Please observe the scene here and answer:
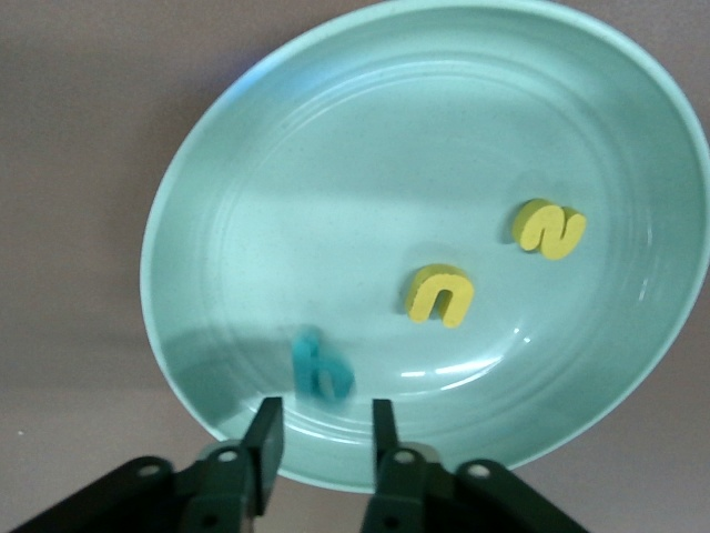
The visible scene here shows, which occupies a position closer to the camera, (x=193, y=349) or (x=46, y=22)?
(x=46, y=22)

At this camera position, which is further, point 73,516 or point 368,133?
point 368,133

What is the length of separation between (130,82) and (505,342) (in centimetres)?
17.1

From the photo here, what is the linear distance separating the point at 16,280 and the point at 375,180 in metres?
0.14

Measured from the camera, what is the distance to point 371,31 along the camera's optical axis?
11.2cm

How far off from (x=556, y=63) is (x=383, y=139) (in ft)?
0.18

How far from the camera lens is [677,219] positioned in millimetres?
148

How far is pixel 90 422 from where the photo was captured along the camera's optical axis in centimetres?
19.3

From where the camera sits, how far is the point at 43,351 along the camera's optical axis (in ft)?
0.57

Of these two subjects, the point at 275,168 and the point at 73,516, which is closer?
the point at 73,516

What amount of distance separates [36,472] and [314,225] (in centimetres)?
18.6

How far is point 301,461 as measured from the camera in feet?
0.63

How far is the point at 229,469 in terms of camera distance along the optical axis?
11.2 cm

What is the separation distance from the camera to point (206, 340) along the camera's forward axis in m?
0.16

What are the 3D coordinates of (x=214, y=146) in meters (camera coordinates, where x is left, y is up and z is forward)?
(0.041, 0.035, 0.123)

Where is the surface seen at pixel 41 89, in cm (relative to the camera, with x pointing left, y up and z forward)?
(9.5, 5.4, 12.8)

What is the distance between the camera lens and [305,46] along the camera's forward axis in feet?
0.36
